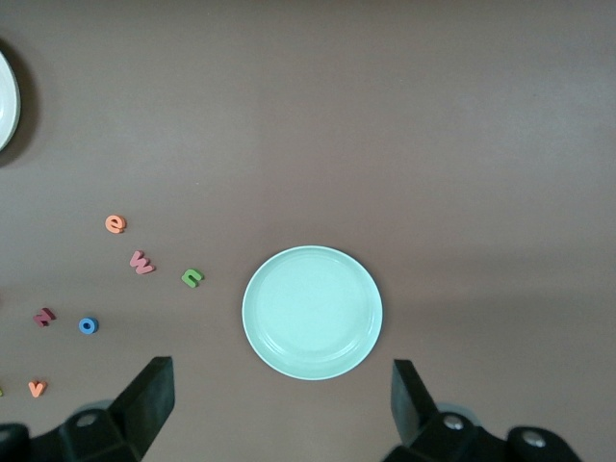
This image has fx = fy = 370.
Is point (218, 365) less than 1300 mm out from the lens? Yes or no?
Yes.
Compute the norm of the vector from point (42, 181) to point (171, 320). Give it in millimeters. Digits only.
279
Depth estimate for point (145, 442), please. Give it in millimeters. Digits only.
126
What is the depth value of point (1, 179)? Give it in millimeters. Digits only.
548
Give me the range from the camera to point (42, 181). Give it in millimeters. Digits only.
545
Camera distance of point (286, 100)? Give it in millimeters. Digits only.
514
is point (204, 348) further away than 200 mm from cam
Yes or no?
Yes.
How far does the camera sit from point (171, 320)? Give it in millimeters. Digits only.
564
